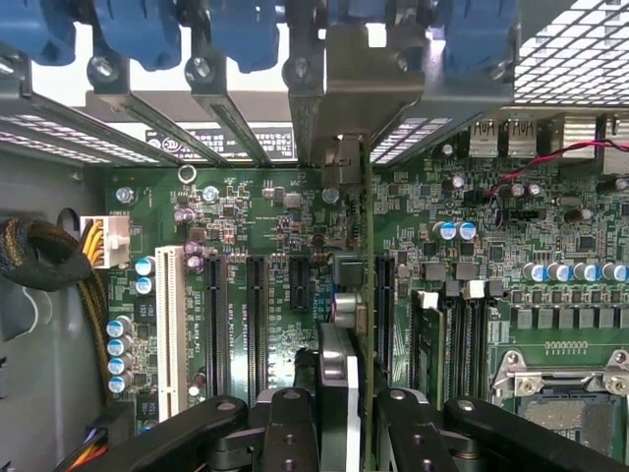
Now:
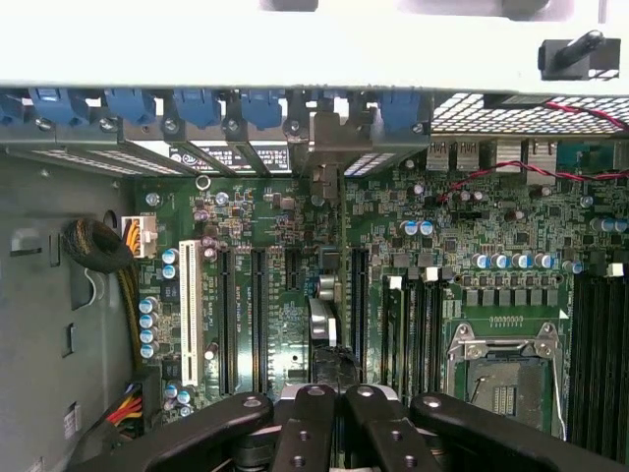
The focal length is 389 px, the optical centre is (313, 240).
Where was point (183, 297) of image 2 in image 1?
[160, 317]
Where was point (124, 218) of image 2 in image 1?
[83, 218]
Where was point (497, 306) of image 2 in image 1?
[556, 329]
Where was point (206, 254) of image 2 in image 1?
[190, 263]
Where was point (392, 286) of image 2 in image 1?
[426, 305]
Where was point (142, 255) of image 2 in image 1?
[106, 265]
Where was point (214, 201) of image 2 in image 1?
[201, 197]
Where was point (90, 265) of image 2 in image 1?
[24, 280]
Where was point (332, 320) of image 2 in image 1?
[352, 354]
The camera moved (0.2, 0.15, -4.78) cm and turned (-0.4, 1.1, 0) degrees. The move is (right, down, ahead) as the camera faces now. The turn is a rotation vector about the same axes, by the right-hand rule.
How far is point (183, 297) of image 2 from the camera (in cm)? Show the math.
Match in image 1: (160, 317)
Lens distortion: small
Without the rotation = (160, 317) rotated by (0.4, -1.1, 0) degrees = (152, 315)
Shift in x = 152 - 183 = -31 px
Pixels from centre = 152 - 313 = -161 px
Depth = (focal length × move right - pixels from centre × move ahead) / shift = (389 × 0.2 - (-161) × (-4.78)) / (-31) = (77.8 - 769.58) / (-31) = -691.78 / (-31) = 22.3 cm
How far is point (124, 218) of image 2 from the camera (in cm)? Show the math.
Match in image 1: (83, 218)
Lens distortion: small
Without the rotation = (83, 218) rotated by (0.4, -1.1, 0) degrees = (73, 215)
Shift in x = 73 - 124 = -51 px
Pixels from centre = 73 - 313 = -240 px
Depth = (focal length × move right - pixels from centre × move ahead) / shift = (389 × 0.2 - (-240) × (-4.78)) / (-51) = (77.8 - 1147.2) / (-51) = -1069.4 / (-51) = 21.0 cm
